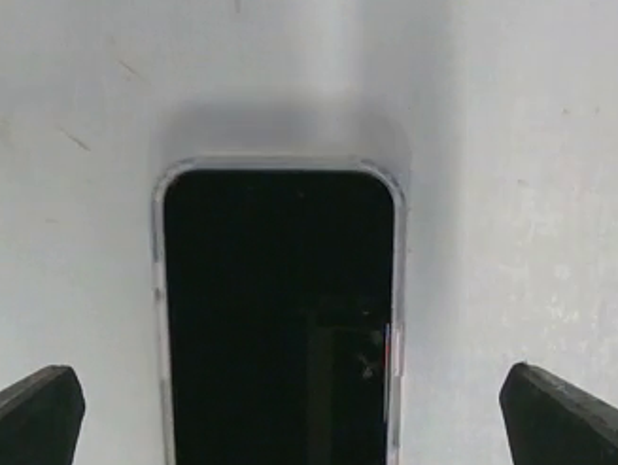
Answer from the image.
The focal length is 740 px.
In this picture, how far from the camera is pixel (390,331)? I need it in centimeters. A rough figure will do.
Approximately 22 cm.
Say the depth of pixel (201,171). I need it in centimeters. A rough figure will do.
Approximately 22 cm.
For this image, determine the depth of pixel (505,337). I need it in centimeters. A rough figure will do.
Approximately 23 cm.
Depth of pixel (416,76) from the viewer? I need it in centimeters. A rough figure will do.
Approximately 22 cm.
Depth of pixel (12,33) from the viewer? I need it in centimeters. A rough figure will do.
Approximately 23 cm.
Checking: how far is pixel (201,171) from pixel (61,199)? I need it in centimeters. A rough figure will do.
Approximately 5 cm.
